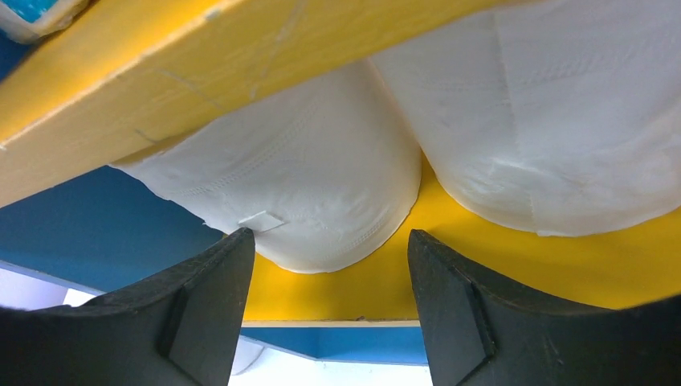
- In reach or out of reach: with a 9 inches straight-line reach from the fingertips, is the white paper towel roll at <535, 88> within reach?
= yep
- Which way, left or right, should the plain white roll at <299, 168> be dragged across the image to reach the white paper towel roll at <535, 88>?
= right
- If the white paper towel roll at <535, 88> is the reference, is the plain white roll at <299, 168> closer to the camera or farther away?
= farther
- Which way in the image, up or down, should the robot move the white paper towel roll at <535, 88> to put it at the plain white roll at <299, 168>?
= down
